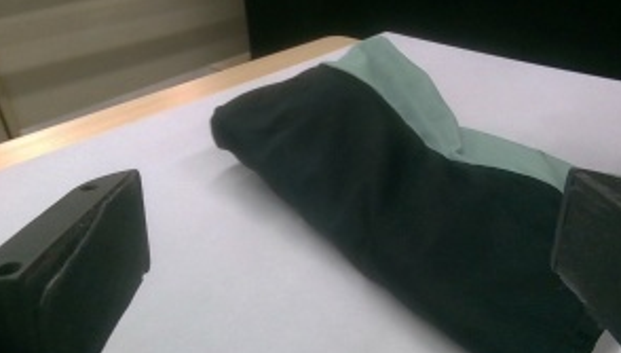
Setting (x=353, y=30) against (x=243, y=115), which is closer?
(x=243, y=115)

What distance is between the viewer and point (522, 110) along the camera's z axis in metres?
0.440

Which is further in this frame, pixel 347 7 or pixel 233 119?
pixel 347 7

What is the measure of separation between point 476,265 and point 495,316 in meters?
0.027

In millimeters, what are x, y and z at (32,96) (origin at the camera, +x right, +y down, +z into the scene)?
(-843, -244, 1360)

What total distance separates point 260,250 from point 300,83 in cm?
12.5

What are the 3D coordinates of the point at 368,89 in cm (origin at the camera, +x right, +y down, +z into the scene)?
(3.9, -5.9, 31.0)

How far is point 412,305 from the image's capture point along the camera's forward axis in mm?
238

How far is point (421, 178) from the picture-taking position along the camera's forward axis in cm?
27.3

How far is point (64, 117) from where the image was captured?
57.50 inches

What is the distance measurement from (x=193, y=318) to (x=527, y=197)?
19.6 centimetres

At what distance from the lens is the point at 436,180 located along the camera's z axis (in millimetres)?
273

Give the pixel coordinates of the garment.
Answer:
(404, 193)

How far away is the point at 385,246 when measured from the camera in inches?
9.49

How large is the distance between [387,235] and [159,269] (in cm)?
13.4

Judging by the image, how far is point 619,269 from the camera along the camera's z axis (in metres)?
0.078

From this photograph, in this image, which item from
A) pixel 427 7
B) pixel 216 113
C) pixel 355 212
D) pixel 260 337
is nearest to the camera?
pixel 260 337

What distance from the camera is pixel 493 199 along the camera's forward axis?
263mm
